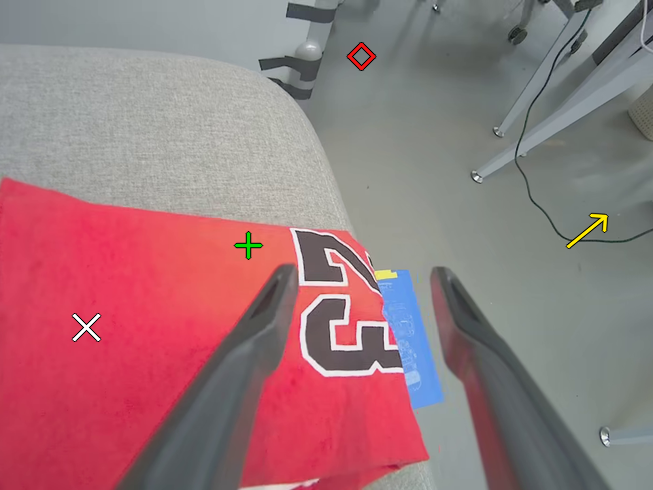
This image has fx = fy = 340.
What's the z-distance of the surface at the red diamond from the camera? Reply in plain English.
The estimated depth of the surface at the red diamond from the camera is 1076 millimetres.

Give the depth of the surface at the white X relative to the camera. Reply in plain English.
The camera is separated from the surface at the white X by 140 millimetres.

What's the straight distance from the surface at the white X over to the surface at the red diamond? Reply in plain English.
A straight line from the surface at the white X to the surface at the red diamond would be 1159 millimetres long.

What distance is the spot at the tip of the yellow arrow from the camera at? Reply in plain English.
The camera is separated from the spot at the tip of the yellow arrow by 1049 millimetres.

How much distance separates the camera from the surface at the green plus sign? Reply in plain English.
Seen from the camera, the surface at the green plus sign lies at a depth of 187 millimetres.

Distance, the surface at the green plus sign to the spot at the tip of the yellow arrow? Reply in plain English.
The direct distance between the surface at the green plus sign and the spot at the tip of the yellow arrow works out to 1313 millimetres.

